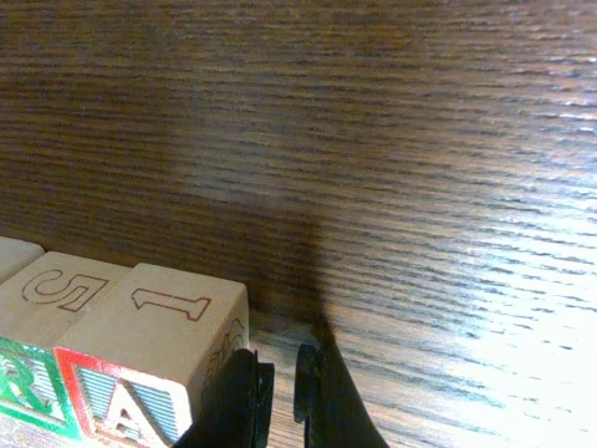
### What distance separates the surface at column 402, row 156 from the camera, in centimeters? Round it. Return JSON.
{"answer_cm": 7}

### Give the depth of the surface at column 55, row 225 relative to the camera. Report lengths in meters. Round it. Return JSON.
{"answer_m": 0.10}

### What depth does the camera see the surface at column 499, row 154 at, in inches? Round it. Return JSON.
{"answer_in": 3}

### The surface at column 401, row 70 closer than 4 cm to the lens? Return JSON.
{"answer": false}

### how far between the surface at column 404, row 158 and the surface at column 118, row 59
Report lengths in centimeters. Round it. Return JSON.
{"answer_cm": 6}

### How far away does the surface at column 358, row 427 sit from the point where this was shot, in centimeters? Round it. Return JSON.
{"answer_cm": 6}

